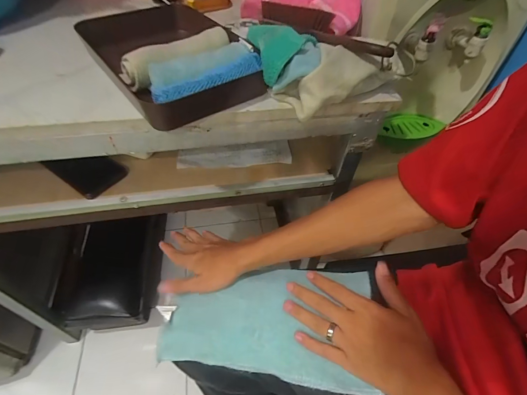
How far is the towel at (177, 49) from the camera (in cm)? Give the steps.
Endpoints: (121, 78), (222, 28)
True size ~ 15.2 cm
Size in the image = sqrt((222 - 121)**2 + (78 - 28)**2) = 113 px
Focal length ~ 290 px
Distance from the camera = focal length * true size / size in the image = 290 * 15.2 / 113 = 39.0 cm
